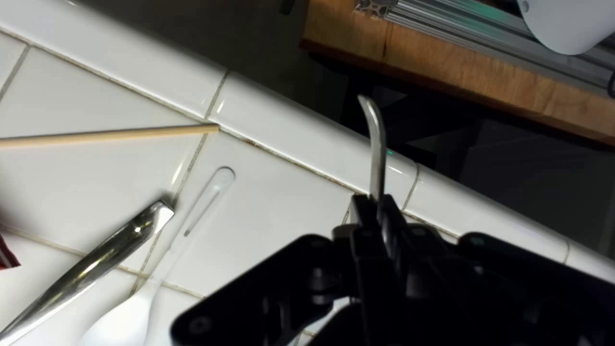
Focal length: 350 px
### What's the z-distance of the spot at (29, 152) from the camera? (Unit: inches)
8.2 in.

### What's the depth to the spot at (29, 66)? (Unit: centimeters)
21.0 cm.

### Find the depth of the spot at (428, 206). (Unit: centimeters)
26.5 cm.

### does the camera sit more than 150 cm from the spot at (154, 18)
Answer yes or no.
No.

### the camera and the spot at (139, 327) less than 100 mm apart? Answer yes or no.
No.

